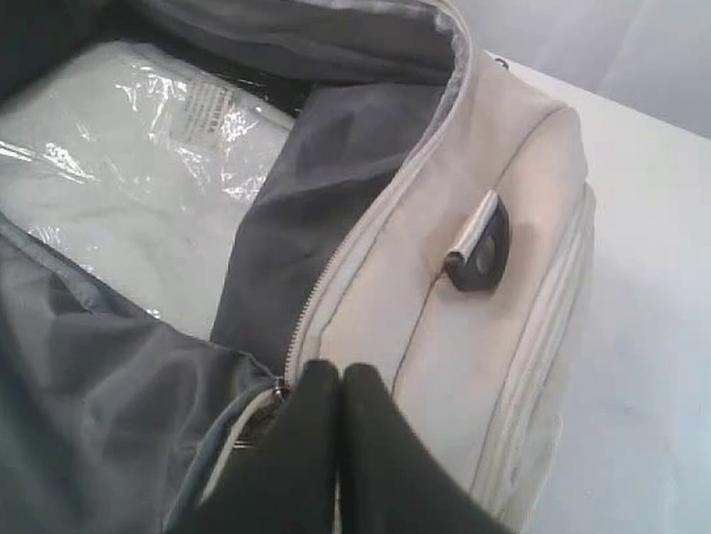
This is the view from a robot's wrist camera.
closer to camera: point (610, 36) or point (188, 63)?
point (188, 63)
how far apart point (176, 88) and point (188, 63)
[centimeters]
2.2 cm
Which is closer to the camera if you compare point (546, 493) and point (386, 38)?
point (386, 38)
